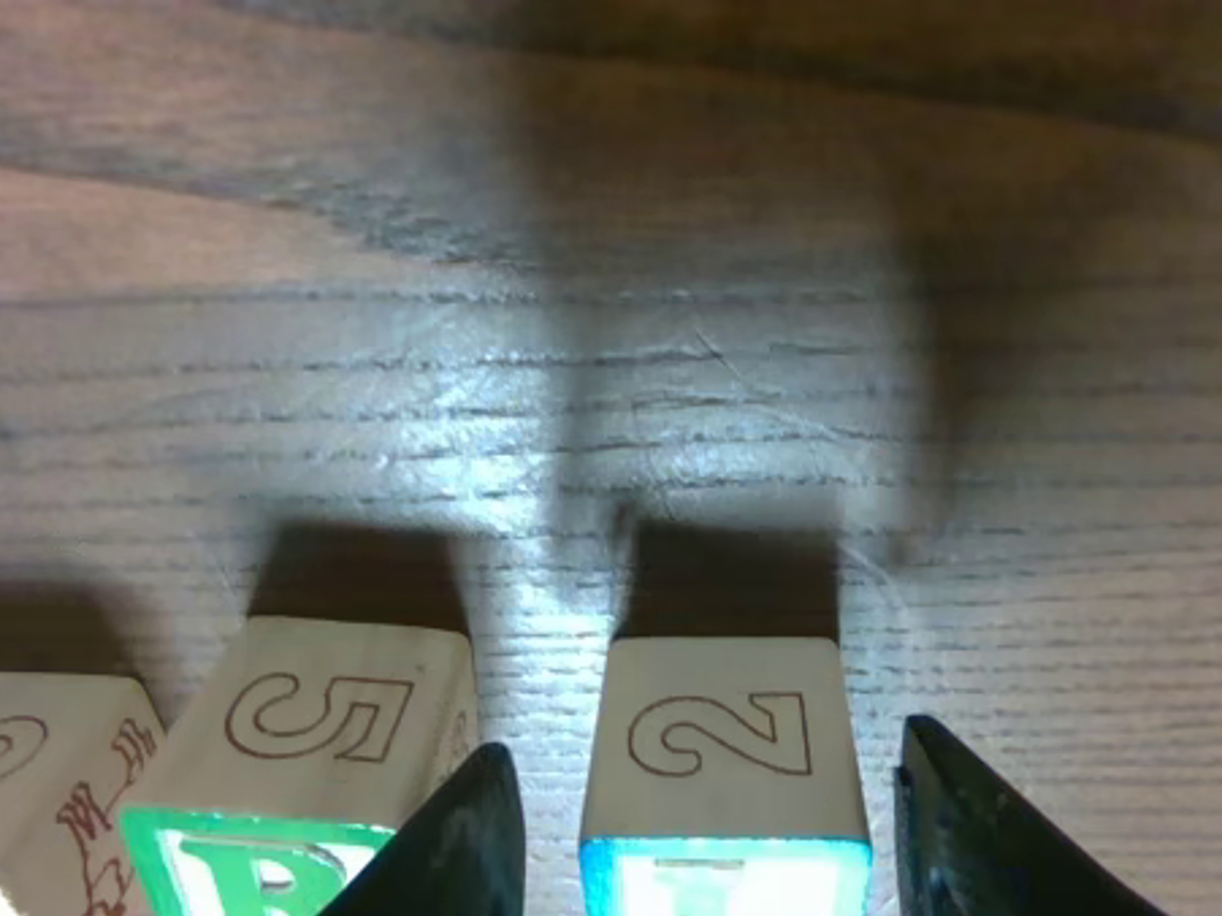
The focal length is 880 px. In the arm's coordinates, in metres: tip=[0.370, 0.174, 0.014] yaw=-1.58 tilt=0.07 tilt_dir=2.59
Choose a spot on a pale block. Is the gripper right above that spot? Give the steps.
Pale block: pixel (323, 733)
Spot straight below the gripper: (682, 806)
Error right in the image: about -0.041 m
Error up in the image: about 0.004 m
Image right, in the arm's axes = (cos(yaw), sin(yaw)) = (cos(-1.58), sin(-1.58)) = (-0.009, -1.000)
Image up, in the arm's axes = (-sin(yaw), cos(yaw)) = (1.000, -0.009)
Move = error right * image right + error up * image up = -0.041 * (-0.009, -1.000) + 0.004 * (1.000, -0.009) = (0.004, 0.041) m
Target = tip + move = (0.370, 0.174) + (0.004, 0.041) = (0.374, 0.215) m
Length of the move = sqrt(0.004^2 + 0.041^2) = 0.041 m
Lined up (within 0.02 m)? 0.041 >= 0.02, so no
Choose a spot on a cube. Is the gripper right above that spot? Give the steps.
Cube: pixel (727, 855)
Spot straight below the gripper: (682, 806)
Error right in the image: about 0.005 m
Error up in the image: about -0.001 m
Image right, in the arm's axes = (cos(yaw), sin(yaw)) = (cos(-1.58), sin(-1.58)) = (-0.009, -1.000)
Image up, in the arm's axes = (-sin(yaw), cos(yaw)) = (1.000, -0.009)
Move = error right * image right + error up * image up = 0.005 * (-0.009, -1.000) + (-0.001) * (1.000, -0.009) = (-0.001, -0.005) m
Target = tip + move = (0.370, 0.174) + (-0.001, -0.005) = (0.369, 0.169) m
Length of the move = sqrt((-0.001)^2 + (-0.005)^2) = 0.005 m
Lined up (within 0.02 m)? 0.005 < 0.02, so yes
